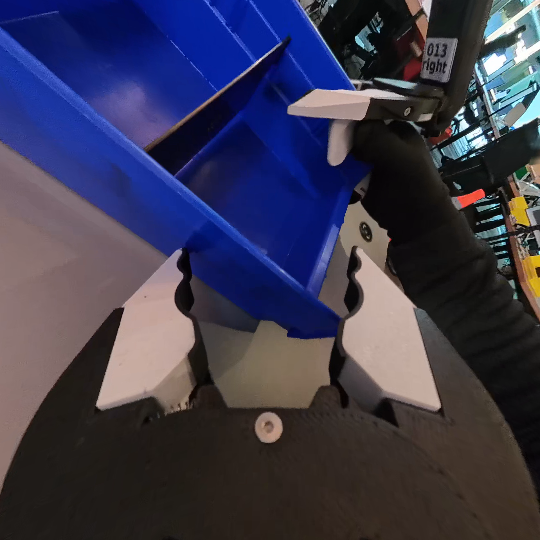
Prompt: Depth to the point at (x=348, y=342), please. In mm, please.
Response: 72

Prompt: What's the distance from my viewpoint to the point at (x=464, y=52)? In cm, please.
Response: 19.3

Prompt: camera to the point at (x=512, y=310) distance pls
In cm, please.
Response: 24.4

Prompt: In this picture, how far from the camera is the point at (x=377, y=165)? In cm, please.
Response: 22.3

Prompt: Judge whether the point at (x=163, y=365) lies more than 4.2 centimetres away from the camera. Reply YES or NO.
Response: YES.

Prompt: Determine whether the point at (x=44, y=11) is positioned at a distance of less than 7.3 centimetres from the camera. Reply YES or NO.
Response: NO.

